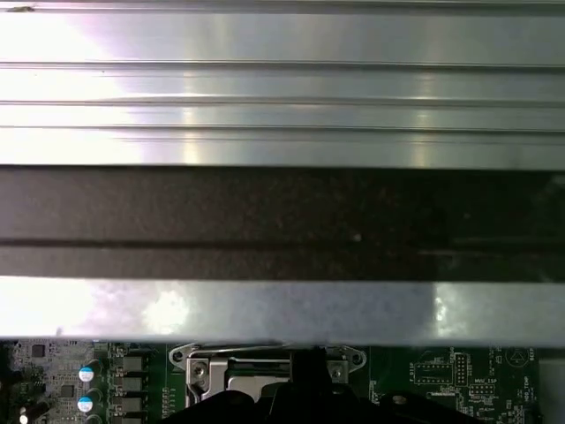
[INFO] depth at the point at [357, 382]: 18.3cm.
[INFO] depth at the case wall seen at [283, 221]: 3.6cm.
[INFO] depth at the point at [135, 202]: 3.6cm.
[INFO] depth at the point at [120, 348]: 18.4cm.
[INFO] depth at the point at [304, 123]: 21.9cm.
[INFO] depth at the point at [357, 137]: 22.2cm.
[INFO] line length the case wall seen at [283, 221] to the point at [357, 382]: 17.5cm.
